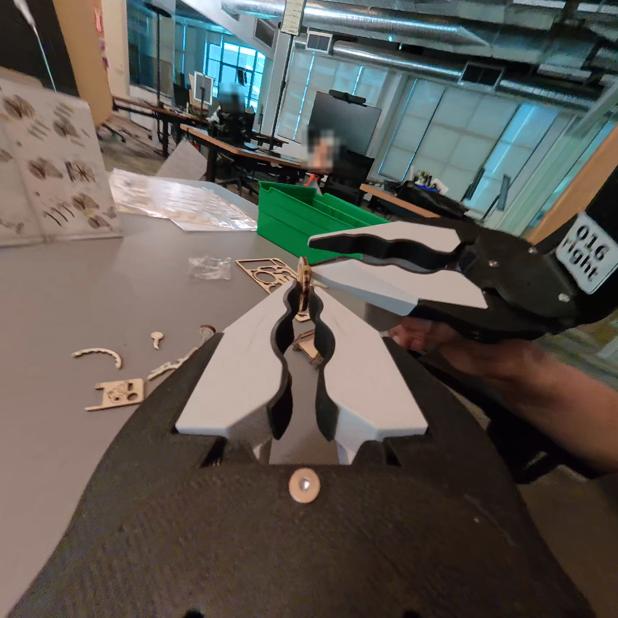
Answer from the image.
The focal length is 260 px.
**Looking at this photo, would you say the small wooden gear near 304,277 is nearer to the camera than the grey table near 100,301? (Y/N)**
Y.

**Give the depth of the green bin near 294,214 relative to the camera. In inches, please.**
19.0 in.

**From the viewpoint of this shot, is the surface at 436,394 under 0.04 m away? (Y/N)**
N.

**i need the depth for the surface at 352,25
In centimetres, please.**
441.6 cm.

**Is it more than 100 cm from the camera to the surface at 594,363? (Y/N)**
Y.

